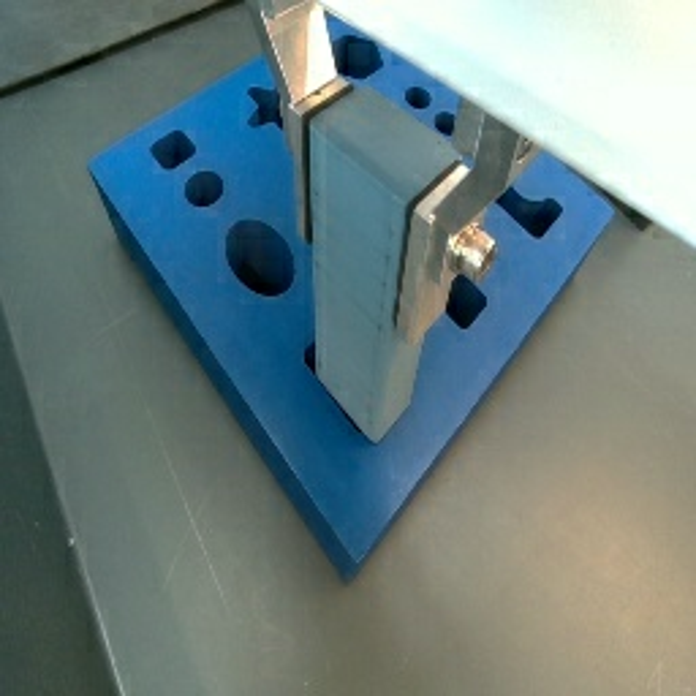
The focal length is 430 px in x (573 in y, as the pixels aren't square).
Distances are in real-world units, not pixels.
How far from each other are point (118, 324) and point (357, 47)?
0.228 m

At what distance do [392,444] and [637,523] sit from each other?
15.2 cm

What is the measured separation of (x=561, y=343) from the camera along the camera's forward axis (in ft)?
0.905

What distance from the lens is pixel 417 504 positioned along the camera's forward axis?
0.749ft

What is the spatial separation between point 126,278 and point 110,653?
16.5cm

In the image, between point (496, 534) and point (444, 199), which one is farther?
point (496, 534)

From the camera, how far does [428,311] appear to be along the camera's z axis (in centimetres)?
13.0

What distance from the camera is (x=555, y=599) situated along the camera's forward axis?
0.213 meters

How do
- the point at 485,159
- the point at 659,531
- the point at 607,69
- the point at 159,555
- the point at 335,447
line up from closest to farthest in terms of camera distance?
the point at 607,69
the point at 485,159
the point at 335,447
the point at 159,555
the point at 659,531

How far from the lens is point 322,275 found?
154 millimetres

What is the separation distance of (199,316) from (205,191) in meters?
0.077

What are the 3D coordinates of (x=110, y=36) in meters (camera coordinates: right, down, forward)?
(-0.196, -0.201, 0.359)

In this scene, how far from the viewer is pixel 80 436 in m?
0.231

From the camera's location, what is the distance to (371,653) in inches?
7.82

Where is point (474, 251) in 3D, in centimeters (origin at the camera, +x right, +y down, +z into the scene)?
(3.4, -1.9, 10.7)

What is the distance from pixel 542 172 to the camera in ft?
0.873

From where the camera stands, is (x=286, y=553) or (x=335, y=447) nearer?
(x=335, y=447)

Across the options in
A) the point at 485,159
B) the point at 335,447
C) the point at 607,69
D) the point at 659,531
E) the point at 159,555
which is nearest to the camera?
the point at 607,69

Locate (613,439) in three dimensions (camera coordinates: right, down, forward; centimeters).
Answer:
(16.3, 3.9, 25.1)

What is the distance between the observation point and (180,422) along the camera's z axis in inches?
9.36

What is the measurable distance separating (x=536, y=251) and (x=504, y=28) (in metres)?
0.189

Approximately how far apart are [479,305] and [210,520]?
0.165 m

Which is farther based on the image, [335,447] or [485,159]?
[335,447]
